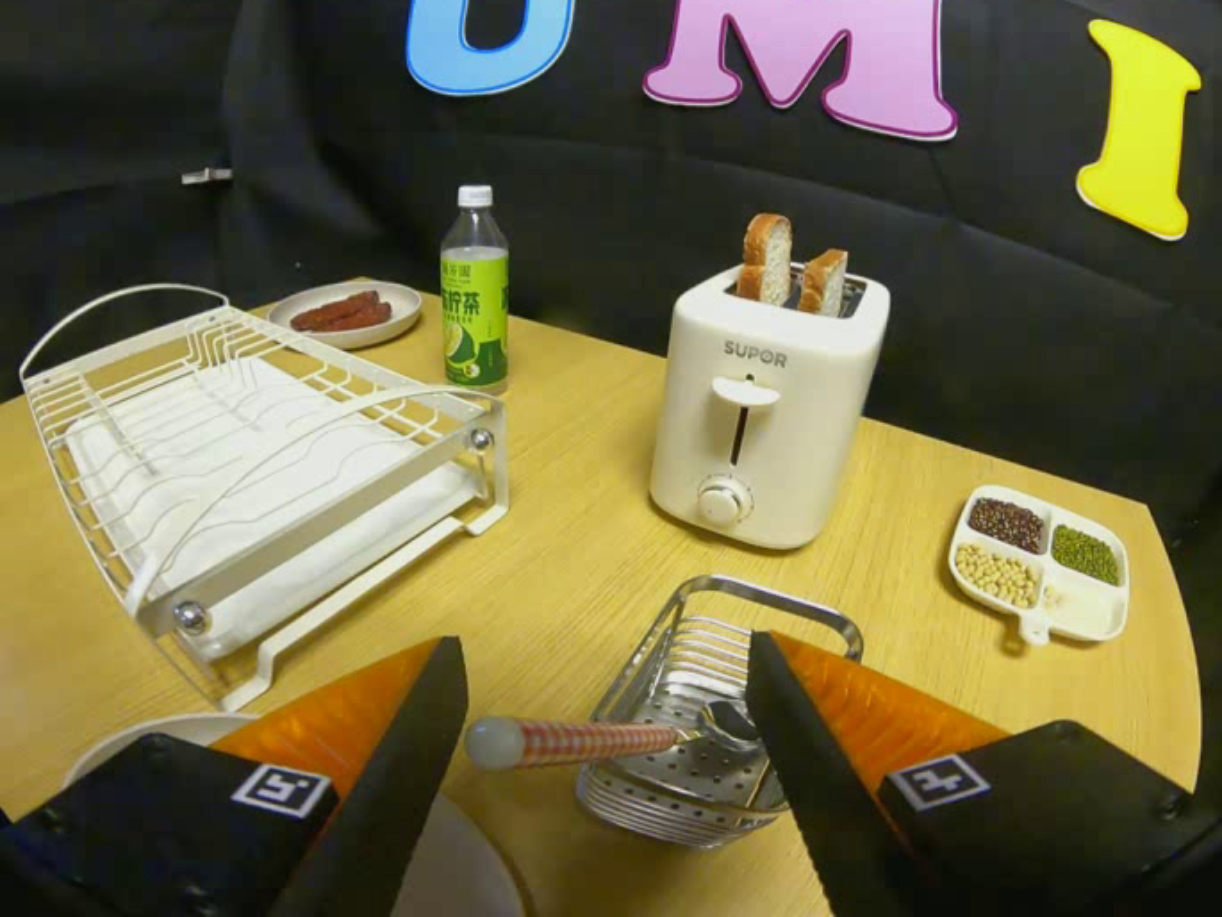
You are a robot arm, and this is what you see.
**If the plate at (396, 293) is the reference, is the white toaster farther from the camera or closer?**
closer

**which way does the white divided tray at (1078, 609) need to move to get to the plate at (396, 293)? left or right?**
left

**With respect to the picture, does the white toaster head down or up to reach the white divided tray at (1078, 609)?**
down

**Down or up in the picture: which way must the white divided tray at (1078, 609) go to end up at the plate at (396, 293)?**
up

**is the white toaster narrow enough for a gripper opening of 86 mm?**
nope

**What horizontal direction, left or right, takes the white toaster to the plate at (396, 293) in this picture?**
left

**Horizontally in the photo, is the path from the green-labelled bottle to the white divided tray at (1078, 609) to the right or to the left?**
right

